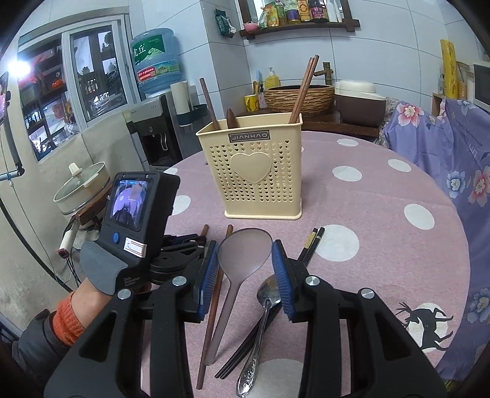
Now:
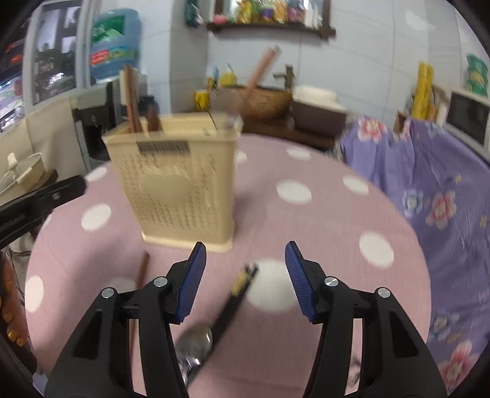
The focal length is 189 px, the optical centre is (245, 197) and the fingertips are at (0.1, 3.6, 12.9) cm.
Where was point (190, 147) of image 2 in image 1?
[270, 135]
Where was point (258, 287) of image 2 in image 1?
[324, 243]
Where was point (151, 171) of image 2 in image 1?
[240, 156]
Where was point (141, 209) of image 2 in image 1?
[228, 189]
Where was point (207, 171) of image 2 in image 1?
[283, 153]
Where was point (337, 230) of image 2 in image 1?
[385, 202]
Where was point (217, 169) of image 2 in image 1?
[291, 150]
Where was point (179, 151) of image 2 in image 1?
[262, 138]
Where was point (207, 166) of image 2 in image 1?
[283, 149]
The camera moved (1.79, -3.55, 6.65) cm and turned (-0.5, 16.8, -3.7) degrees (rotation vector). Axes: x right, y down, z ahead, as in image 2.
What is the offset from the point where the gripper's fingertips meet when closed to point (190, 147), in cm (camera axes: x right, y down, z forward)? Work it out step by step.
Match in image 1: (270, 135)
Lens distortion: too large to triangulate
Estimated depth ≈ 15.2 cm
Right of the camera ≈ -4.7 cm
Down from the camera ≈ -4.3 cm
Offset = (right, down, depth) − fingertips = (-4.7, -4.3, 15.2) − (0.1, 3.6, 12.9) = (-4.8, -7.9, 2.3) cm
Between the fingers? no
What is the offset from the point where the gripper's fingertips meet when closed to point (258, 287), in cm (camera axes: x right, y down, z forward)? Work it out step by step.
Match in image 1: (324, 243)
Lens distortion: small
Without the rotation = (324, 243) rotated by (0.5, -16.8, 3.7) degrees = (262, 241)
Shift in y = 241 − 287 = -46 px
Pixels from centre = 241 − 197 = 44 px
Depth = (focal length × move down − pixels from centre × move ahead) / shift = (189 × (-3.55) − 44 × 6.65) / (-46) = (-670.95 − 292.6) / (-46) = -963.55 / (-46) = 20.9 cm
Right of the camera ≈ 1.5 cm
Down from the camera ≈ 10.8 cm
Offset = (right, down, depth) − fingertips = (1.5, 10.8, 20.9) − (0.1, 3.6, 12.9) = (1.4, 7.2, 8.0) cm
Between the fingers? no
